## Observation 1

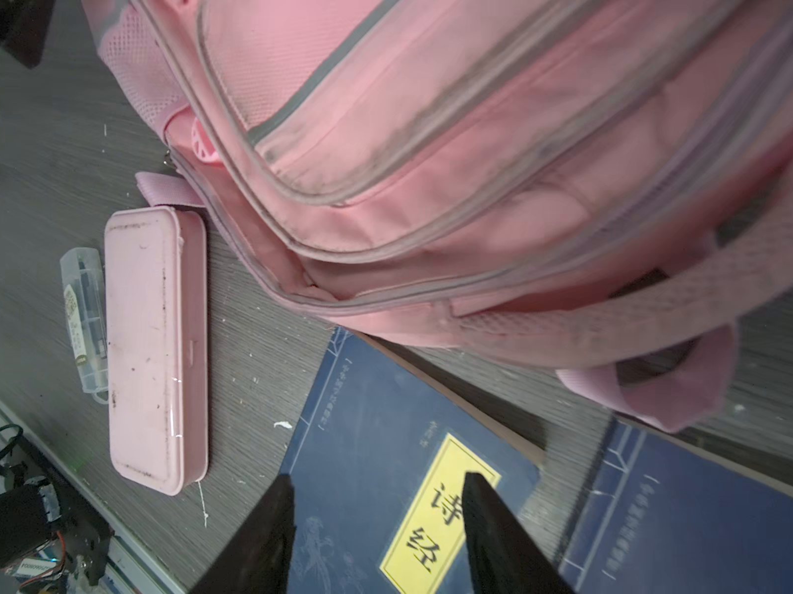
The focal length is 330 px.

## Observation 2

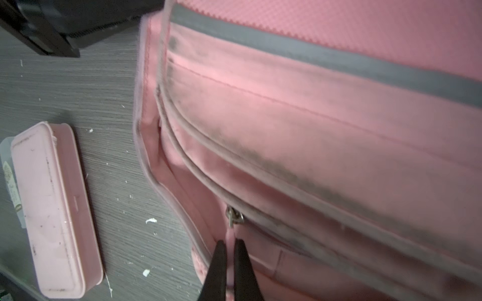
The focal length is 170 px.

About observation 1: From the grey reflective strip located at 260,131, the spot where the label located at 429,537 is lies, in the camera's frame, 8.6 centimeters to the right, 19.8 centimeters down and 1.4 centimeters forward.
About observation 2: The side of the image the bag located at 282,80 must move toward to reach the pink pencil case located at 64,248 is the left.
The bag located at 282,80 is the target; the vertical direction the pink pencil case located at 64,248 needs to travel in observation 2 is up.
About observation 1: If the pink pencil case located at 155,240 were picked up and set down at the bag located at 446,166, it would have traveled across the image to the right.
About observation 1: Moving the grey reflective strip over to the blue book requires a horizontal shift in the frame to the right.
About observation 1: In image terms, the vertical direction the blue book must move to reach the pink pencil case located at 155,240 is up.
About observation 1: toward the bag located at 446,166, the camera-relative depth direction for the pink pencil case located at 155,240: closer
